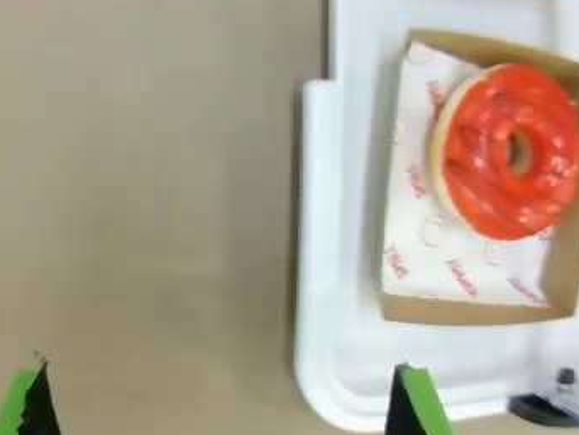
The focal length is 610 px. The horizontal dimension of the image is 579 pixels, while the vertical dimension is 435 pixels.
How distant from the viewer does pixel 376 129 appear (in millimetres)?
310

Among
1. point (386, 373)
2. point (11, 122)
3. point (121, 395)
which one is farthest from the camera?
point (386, 373)

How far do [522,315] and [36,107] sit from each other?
0.281m

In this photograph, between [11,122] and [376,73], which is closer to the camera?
[11,122]

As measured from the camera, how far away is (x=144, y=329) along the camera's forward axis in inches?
11.98

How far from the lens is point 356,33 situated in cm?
29.9

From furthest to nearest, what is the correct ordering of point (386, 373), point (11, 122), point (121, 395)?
point (386, 373)
point (121, 395)
point (11, 122)

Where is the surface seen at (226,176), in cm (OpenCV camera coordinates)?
(-3.2, -2.0, 30.5)

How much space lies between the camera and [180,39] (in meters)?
0.291

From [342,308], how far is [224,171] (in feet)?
0.309

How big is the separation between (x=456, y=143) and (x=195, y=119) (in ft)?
0.427

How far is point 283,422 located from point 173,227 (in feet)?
0.413

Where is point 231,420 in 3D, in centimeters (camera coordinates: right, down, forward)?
(-3.0, 11.1, 32.2)

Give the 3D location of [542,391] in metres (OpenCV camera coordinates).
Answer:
(0.149, 0.100, 0.328)

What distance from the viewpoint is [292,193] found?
0.315 m

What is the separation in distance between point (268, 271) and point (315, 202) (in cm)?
4.8

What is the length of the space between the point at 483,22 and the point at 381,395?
214mm

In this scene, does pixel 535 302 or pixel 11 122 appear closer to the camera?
pixel 11 122

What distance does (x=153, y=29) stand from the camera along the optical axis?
11.31 inches

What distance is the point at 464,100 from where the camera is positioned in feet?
0.973

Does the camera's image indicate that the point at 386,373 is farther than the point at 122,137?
Yes

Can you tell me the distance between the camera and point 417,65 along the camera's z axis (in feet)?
0.981

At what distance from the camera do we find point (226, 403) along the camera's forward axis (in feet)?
1.051
